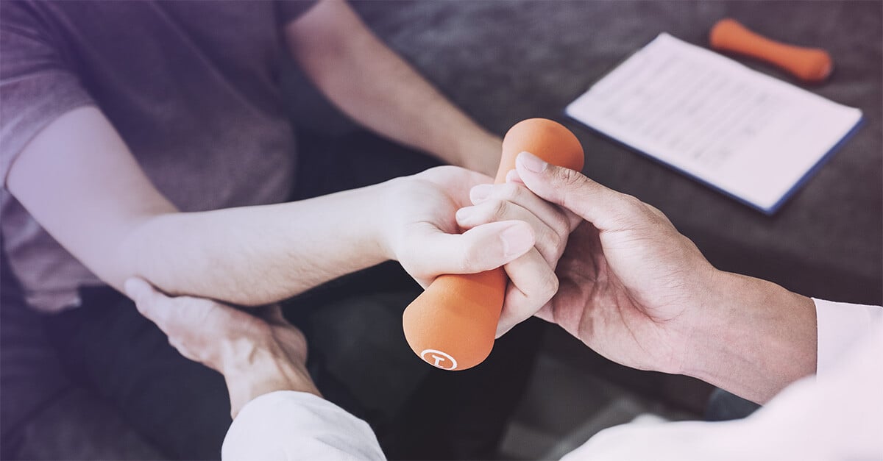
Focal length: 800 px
Q: Please tell me how long the orange dumbbell at (480, 295) is.
A: 170 mm
